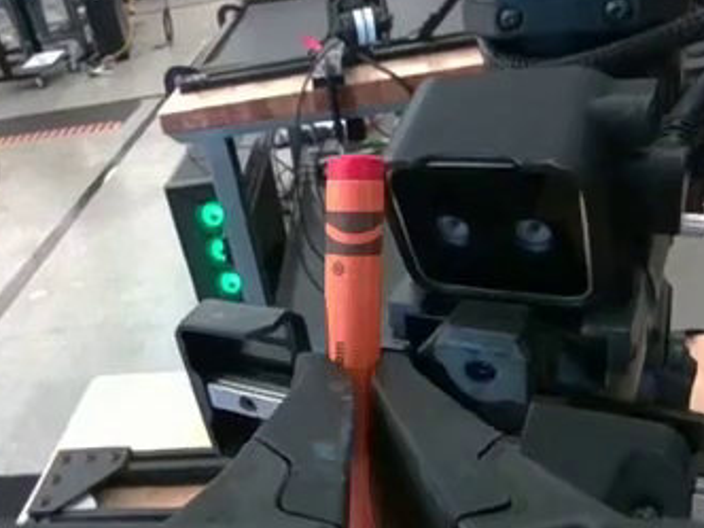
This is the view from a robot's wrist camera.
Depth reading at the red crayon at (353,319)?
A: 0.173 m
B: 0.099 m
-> B: 0.099 m
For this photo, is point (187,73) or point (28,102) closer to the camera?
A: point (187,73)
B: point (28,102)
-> A: point (187,73)
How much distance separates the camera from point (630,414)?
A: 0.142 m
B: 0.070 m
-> A: 0.142 m
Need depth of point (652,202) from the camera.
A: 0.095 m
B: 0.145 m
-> B: 0.145 m
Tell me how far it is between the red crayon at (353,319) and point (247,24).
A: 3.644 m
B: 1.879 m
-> B: 1.879 m
